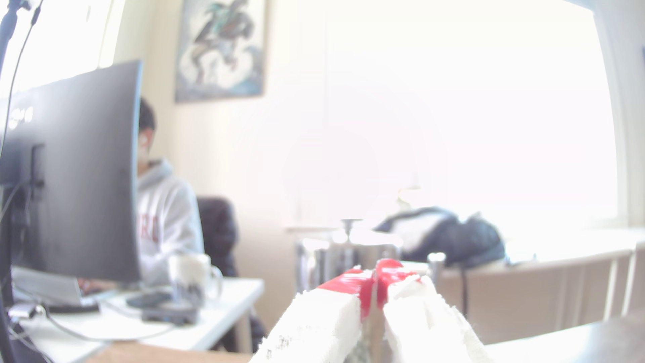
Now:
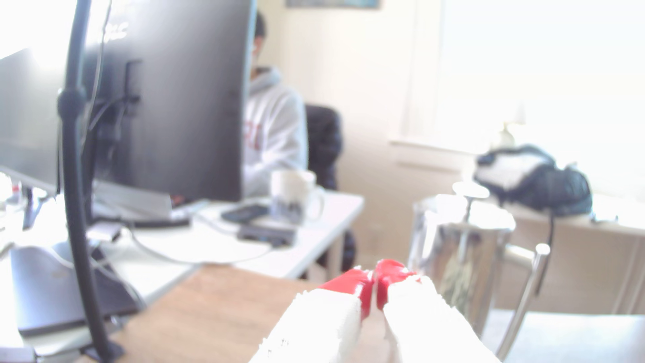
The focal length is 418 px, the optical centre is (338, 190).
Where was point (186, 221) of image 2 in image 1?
[96, 307]
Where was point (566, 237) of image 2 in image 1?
[481, 287]
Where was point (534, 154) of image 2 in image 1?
[433, 213]
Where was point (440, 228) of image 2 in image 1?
[320, 252]
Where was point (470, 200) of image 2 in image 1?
[348, 222]
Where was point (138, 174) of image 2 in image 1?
[47, 257]
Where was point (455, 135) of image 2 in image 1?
[350, 213]
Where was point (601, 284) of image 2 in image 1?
[531, 325]
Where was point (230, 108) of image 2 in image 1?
[121, 187]
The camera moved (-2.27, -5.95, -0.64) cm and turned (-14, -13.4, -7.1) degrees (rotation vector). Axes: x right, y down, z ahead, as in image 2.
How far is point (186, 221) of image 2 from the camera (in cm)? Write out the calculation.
Same point in image 1: (96, 307)
Lens distortion: too large to triangulate
Depth by eye ≈ 81.0 cm
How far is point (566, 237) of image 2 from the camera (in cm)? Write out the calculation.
Same point in image 1: (481, 287)
Lens distortion: too large to triangulate
Depth by eye ≈ 129.4 cm
